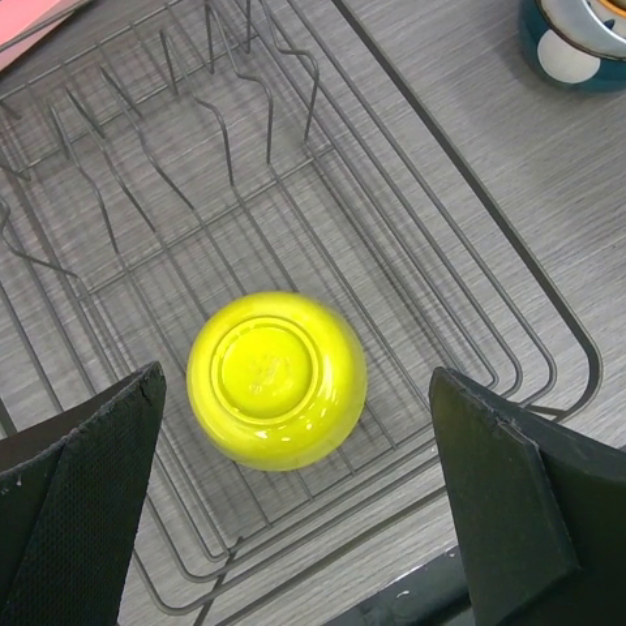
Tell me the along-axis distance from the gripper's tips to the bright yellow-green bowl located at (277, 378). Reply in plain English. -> Ignoring sideways offset, the bright yellow-green bowl located at (277, 378) is ahead of the fingertips along the gripper's pointing direction by 68mm.
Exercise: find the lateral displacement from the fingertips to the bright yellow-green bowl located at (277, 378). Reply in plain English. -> Taken left-right from the claw, the bright yellow-green bowl located at (277, 378) is located 16mm left.
